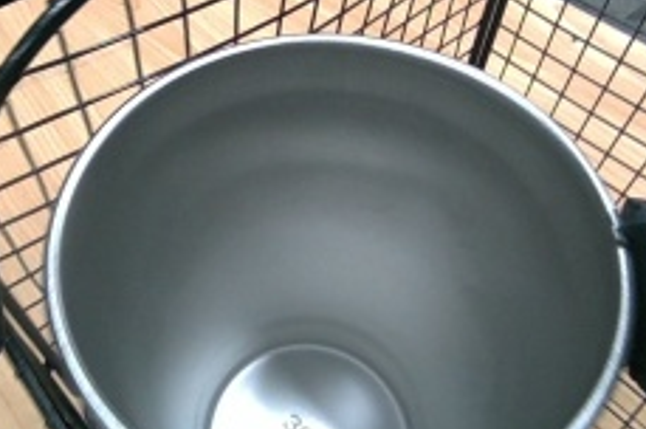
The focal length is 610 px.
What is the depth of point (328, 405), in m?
0.132
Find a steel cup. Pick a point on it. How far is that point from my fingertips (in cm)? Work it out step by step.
Where the fingertips would meet: pixel (294, 227), depth ≈ 11.2 cm
Steel cup: pixel (337, 278), depth ≈ 13.3 cm
Ahead = object depth − fingertip depth = 13.3 − 11.2 = 2.1 cm
Right of the fingertips ≈ 1.1 cm
Down from the fingertips ≈ 1.3 cm
Total distance = √(ahead² + right² + down²) = √(2.1² + 1.1² + 1.3²) = 2.7 cm
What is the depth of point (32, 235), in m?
0.263
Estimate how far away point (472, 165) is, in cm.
10.3
